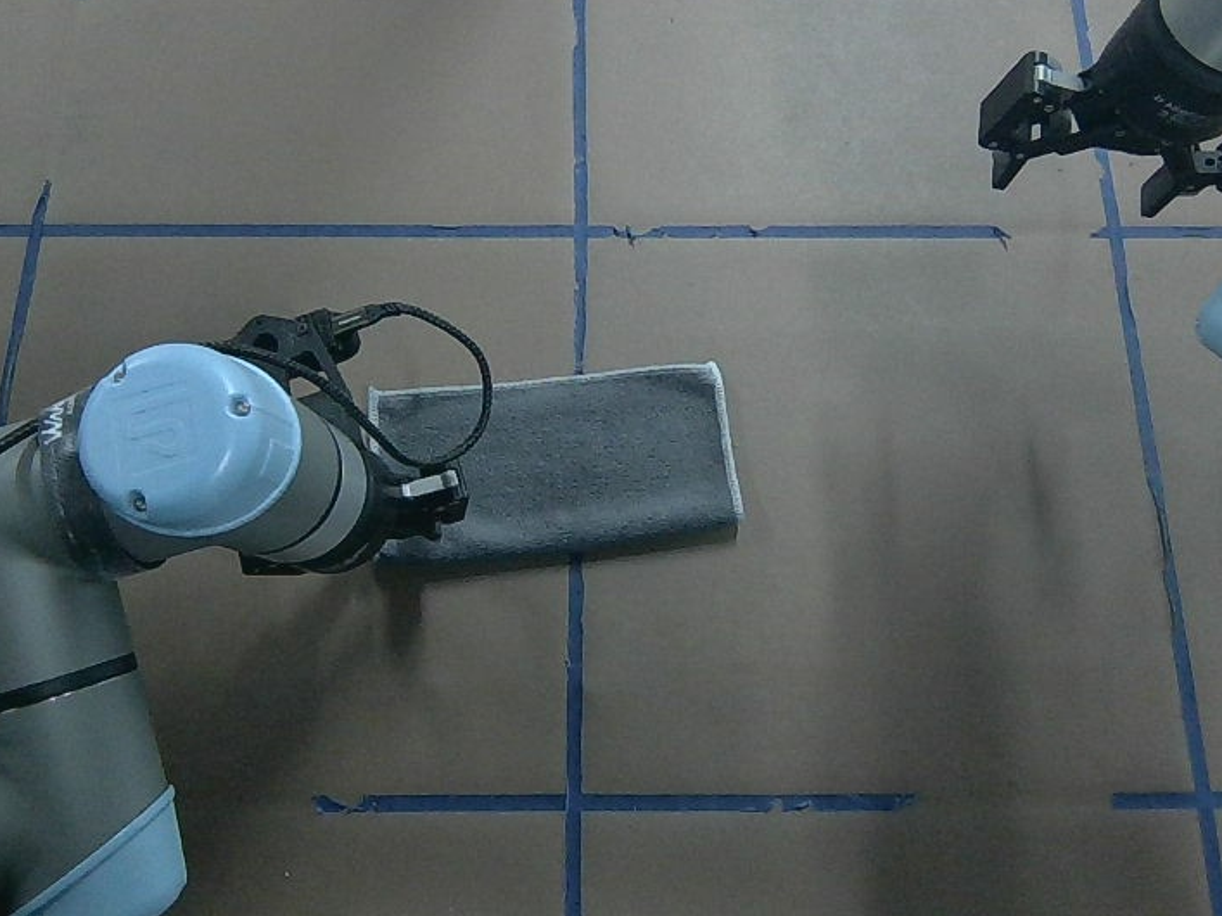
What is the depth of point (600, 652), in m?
0.790
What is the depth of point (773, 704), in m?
0.781
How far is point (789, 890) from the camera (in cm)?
73.8
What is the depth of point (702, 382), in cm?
84.8
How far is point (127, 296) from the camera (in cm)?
87.5
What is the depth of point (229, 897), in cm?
73.4
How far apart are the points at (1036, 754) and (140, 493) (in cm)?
57.6
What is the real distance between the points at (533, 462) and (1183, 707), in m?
0.453
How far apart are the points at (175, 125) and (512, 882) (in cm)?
60.1
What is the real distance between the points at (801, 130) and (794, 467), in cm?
27.1
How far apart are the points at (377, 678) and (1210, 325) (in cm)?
53.5
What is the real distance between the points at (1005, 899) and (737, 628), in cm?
22.7
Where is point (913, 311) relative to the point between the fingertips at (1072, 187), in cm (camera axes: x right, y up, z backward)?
-5.9, -6.8, -14.7
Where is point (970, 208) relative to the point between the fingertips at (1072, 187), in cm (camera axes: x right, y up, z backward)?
-1.0, 1.1, -17.2
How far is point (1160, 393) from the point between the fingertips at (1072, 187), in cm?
20.6
